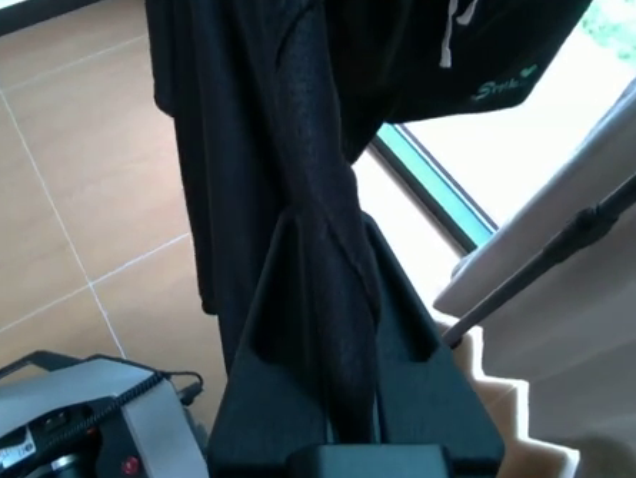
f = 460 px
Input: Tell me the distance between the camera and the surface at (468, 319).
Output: 29 in
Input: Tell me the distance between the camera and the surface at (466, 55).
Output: 23 in
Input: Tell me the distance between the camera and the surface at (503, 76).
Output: 25 in
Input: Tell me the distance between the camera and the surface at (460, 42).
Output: 22 in
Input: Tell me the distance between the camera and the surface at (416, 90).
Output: 25 in
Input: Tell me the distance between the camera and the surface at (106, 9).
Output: 68 in
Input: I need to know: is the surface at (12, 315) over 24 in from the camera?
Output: yes
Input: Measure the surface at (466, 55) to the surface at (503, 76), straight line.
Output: 3 in
